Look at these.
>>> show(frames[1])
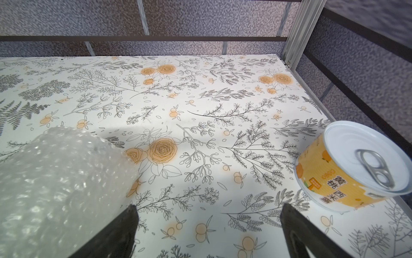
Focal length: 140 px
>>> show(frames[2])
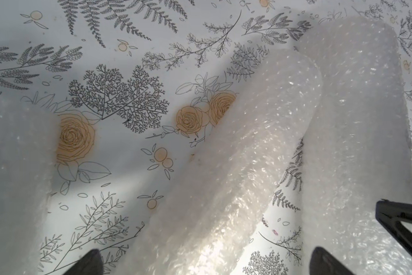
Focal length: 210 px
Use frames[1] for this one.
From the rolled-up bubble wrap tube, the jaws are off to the right as seen in the photo.
